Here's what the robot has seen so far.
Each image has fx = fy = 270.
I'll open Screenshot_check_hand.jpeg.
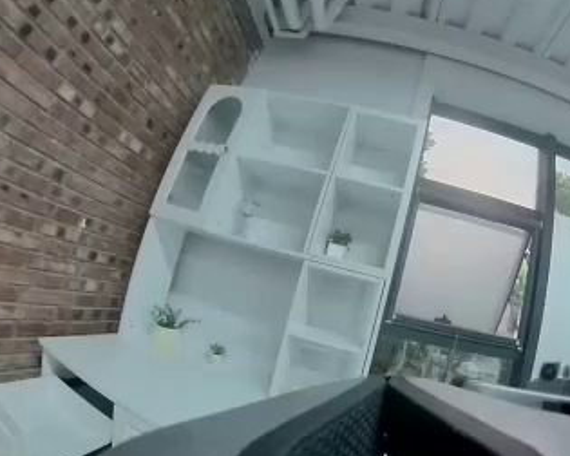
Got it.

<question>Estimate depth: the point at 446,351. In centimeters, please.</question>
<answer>approx. 125 cm</answer>
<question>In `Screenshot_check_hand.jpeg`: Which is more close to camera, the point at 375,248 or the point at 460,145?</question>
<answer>the point at 375,248</answer>
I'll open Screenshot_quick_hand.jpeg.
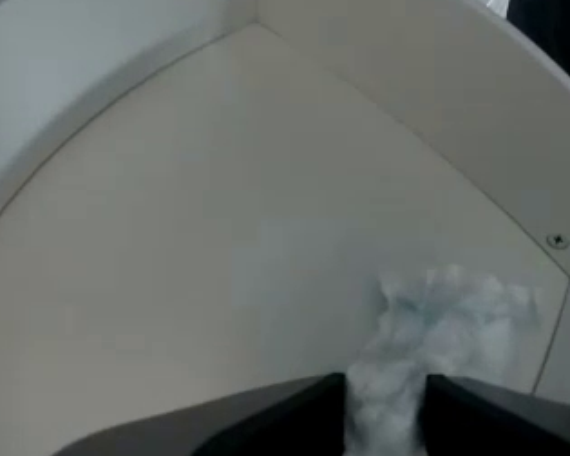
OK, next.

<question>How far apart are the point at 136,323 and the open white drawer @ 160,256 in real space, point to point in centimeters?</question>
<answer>approx. 3 cm</answer>
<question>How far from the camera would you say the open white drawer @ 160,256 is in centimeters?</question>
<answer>approx. 12 cm</answer>
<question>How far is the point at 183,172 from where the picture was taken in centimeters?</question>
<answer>approx. 13 cm</answer>
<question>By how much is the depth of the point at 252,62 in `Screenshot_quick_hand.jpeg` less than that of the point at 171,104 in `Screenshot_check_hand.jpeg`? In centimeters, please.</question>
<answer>111 cm</answer>
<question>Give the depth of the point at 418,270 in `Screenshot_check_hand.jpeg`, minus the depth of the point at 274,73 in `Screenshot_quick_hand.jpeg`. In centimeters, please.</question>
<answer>130 cm</answer>
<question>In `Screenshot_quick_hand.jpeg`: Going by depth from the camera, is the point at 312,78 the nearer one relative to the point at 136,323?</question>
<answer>no</answer>
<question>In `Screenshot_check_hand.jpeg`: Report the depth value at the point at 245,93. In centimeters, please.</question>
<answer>approx. 120 cm</answer>
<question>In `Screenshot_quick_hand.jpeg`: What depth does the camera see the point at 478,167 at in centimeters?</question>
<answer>approx. 12 cm</answer>
